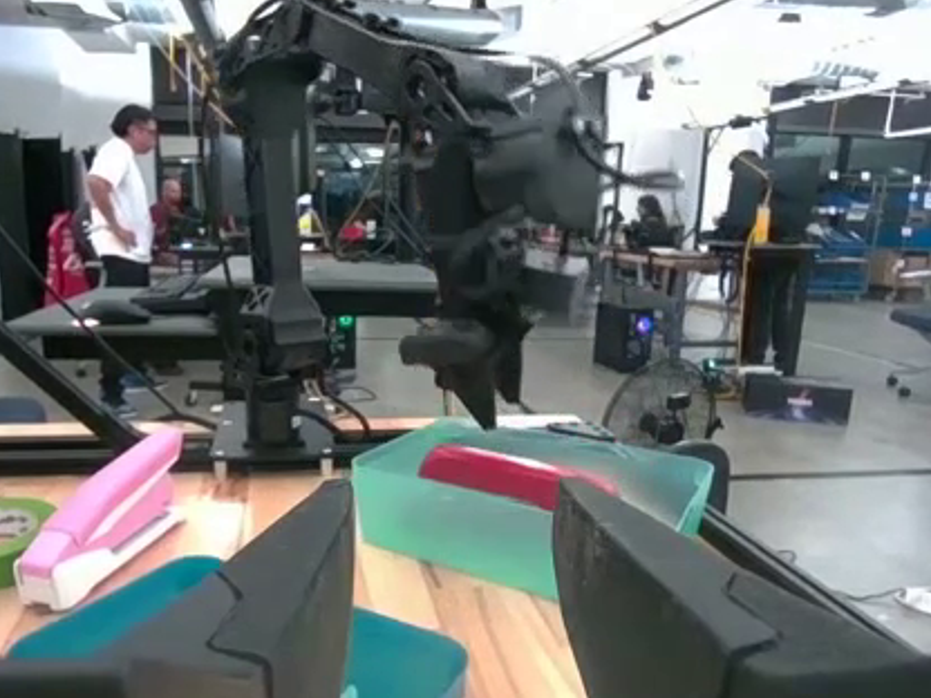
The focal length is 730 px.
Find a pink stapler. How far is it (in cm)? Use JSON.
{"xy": [117, 515], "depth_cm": 53.0}
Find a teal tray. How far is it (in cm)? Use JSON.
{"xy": [475, 533], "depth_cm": 53.4}
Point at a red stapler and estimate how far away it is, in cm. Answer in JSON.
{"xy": [459, 466], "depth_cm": 59.3}
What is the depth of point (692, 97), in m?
5.08
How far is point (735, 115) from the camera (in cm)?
501.1
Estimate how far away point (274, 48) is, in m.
0.64
